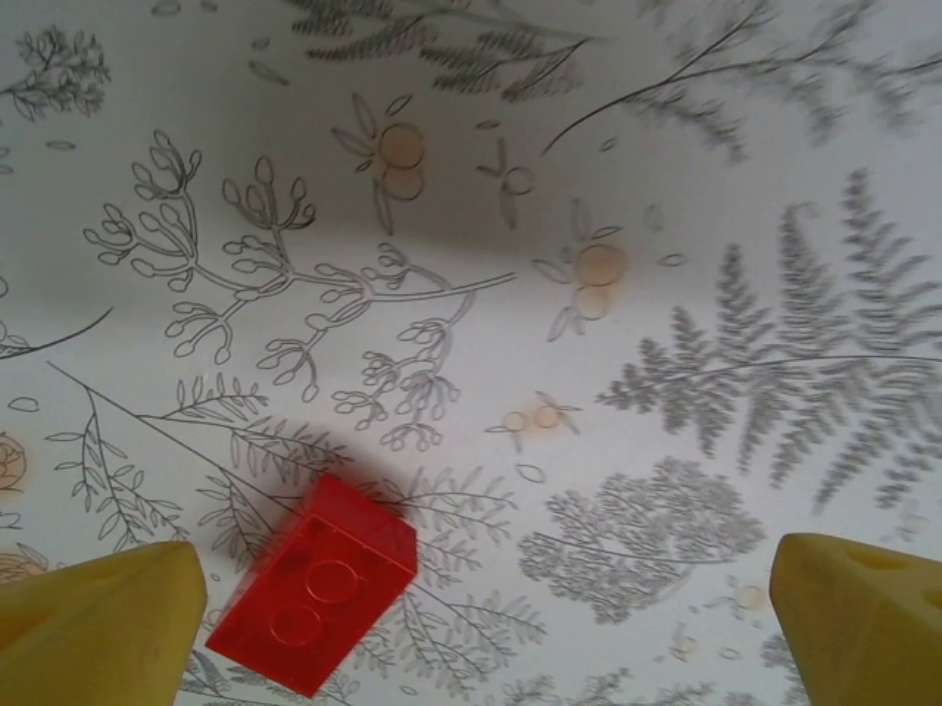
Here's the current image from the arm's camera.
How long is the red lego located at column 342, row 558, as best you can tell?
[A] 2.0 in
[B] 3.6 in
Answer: A
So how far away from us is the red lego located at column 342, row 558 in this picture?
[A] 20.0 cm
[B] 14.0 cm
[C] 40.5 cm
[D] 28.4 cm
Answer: B
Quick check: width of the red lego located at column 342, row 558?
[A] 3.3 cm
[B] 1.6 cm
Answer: A
